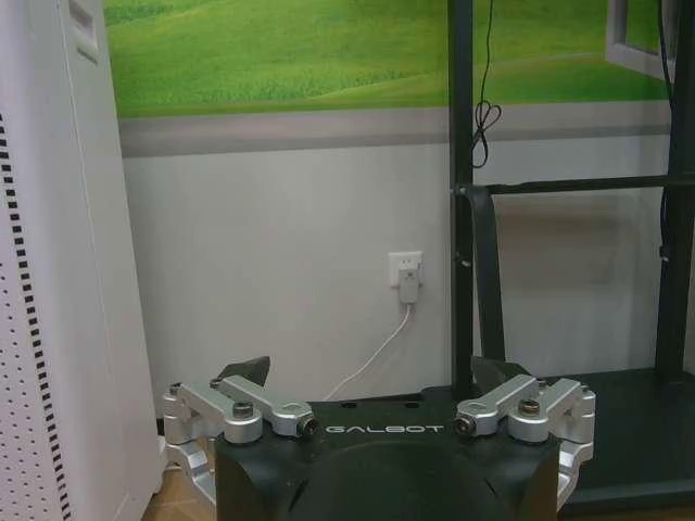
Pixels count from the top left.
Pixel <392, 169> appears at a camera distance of 102 cm.
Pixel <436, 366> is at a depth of 111 cm.
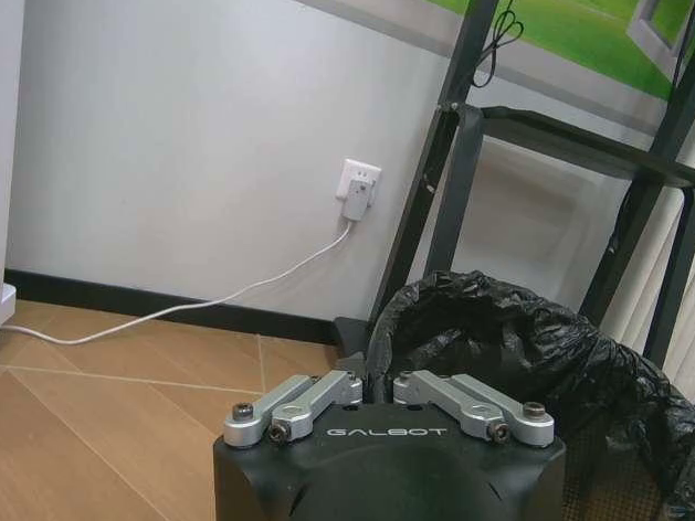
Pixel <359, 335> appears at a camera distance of 94 cm.
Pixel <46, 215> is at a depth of 84 cm.
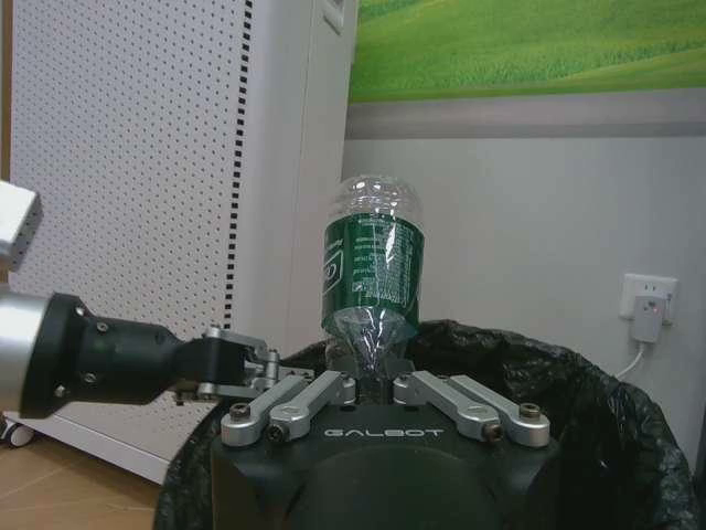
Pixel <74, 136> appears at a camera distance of 71 cm.
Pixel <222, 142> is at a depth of 58 cm.
